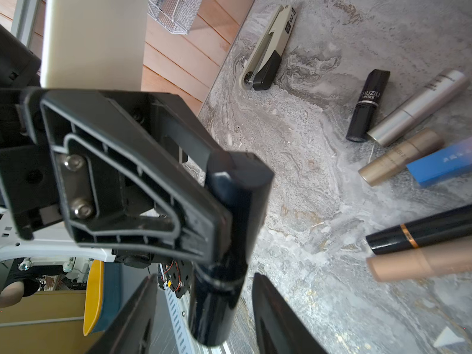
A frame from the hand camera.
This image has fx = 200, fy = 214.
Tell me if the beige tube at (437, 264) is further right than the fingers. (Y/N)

Y.

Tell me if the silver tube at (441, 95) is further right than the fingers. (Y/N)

Y.

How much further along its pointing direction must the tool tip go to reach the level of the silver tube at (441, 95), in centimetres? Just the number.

12.9

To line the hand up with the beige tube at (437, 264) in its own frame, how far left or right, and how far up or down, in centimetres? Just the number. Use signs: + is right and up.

(17.8, -4.2)

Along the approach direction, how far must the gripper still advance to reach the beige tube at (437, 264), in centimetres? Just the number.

5.0

